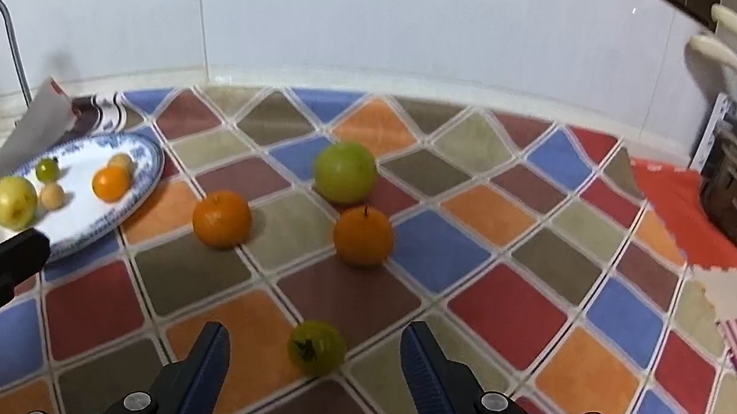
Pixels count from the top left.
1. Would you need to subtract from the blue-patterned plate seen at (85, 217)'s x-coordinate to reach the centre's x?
No.
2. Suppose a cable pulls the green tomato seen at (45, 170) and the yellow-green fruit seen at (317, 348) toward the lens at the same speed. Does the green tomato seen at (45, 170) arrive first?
No.
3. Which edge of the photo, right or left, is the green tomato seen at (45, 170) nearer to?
Left.
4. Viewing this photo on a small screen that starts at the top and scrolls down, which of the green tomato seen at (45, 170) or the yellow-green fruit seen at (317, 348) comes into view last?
The yellow-green fruit.
